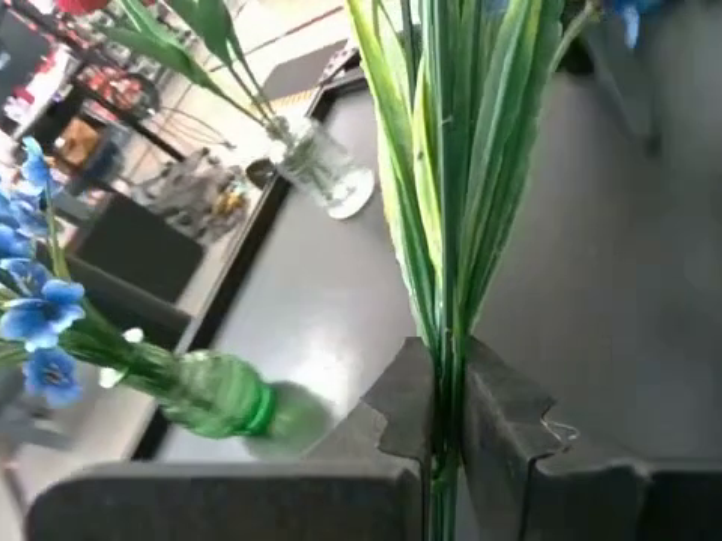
Quick one: depth of the green vase near <215, 394>, in feet? Roughly 1.4 ft.
Need the farther of the point at <66, 293> and the point at <718, 75> from the camera. The point at <718, 75>, I'd say.
What's the camera's distance to the point at <112, 212>, in feet? I'd estimate 8.4 ft.
Can you tell me which is farther away, the point at <116, 242> or the point at <647, 200>? Looks like the point at <116, 242>.
Tell me how far into the scene the point at <112, 254> sits, measured from the camera. I need it in feet. About 8.4 ft.
